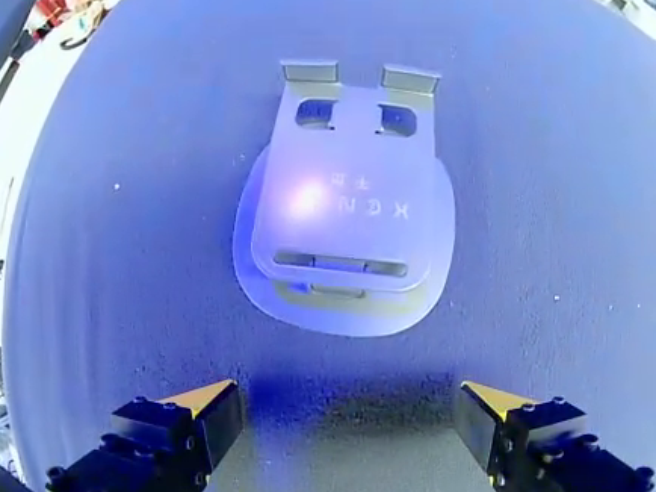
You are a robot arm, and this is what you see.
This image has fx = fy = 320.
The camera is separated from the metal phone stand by ten centimetres.
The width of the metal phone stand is eight centimetres.
